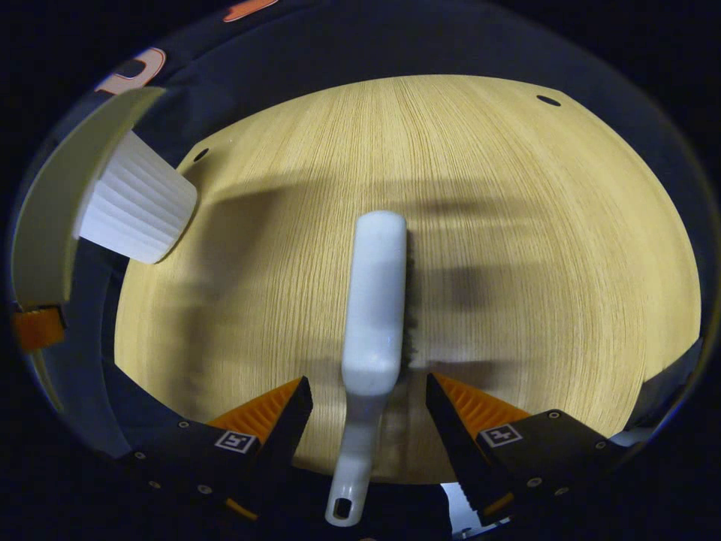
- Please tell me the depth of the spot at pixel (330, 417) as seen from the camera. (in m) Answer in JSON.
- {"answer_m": 0.150}
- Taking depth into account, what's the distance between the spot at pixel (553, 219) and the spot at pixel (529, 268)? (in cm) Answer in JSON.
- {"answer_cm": 6.6}
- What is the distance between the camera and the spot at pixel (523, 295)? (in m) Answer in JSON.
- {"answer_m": 0.146}
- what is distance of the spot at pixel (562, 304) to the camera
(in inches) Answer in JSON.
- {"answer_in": 5.2}
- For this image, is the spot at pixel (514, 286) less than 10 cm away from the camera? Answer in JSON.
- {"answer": false}
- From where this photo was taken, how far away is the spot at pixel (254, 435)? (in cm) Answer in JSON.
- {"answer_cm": 7.3}
